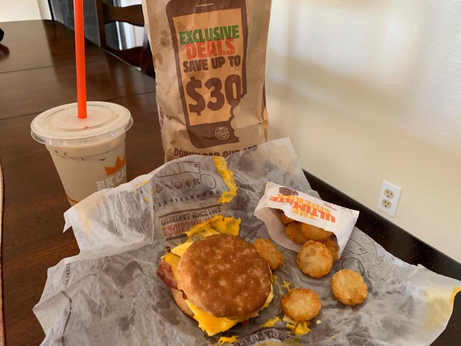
Query: How far would I have to move to get from the plastic cup at (85,145) to the hash brown round at (301,304) in a straight line?
A: 89.5 cm
B: 169.7 cm
C: 47.2 cm
D: 24.9 cm
Result: D
Query: is the hash brown round at (301,304) more distant from the lens than the melted cheese slice at (226,179)
A: No
B: Yes
Result: A
Query: What depth does the camera see the plastic cup at?
A: 48.8 cm
B: 88.0 cm
Result: A
Query: Compute the depth of the burger king paper bag at (303,215) in camera coordinates.
A: 83.8 cm
B: 53.2 cm
Result: B
Query: Tell me the distance from the viewpoint to the clear plastic lid.
A: 5.6 cm
B: 11.6 cm
C: 49.5 cm
D: 24.0 cm
Result: C
